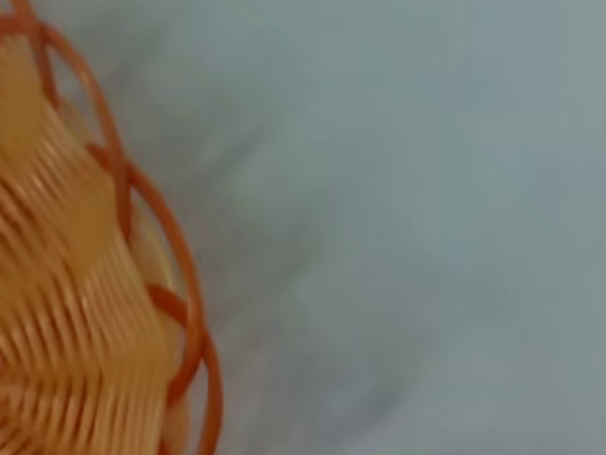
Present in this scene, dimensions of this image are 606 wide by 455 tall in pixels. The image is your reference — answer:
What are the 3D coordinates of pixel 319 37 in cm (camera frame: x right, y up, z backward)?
(0.4, 4.1, -25.5)

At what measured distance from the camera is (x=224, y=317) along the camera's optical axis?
0.240m

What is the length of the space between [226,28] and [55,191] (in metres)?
0.057

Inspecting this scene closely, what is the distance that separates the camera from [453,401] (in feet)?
0.770

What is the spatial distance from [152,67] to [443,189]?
0.068m

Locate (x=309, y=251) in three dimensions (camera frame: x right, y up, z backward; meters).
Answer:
(0.001, -0.005, -0.243)

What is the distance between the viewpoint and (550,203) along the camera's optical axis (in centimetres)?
24.5

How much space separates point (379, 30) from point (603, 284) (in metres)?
0.070

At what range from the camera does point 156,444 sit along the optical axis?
0.202 m

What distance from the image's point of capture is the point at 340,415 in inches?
9.23

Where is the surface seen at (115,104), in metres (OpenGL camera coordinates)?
(-0.041, 0.027, -0.253)

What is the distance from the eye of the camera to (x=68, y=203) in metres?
0.224

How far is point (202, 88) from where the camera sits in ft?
0.831

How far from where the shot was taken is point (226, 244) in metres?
0.244

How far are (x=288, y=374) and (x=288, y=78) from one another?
0.209ft

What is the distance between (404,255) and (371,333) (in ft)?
0.057

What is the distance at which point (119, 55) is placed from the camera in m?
0.256
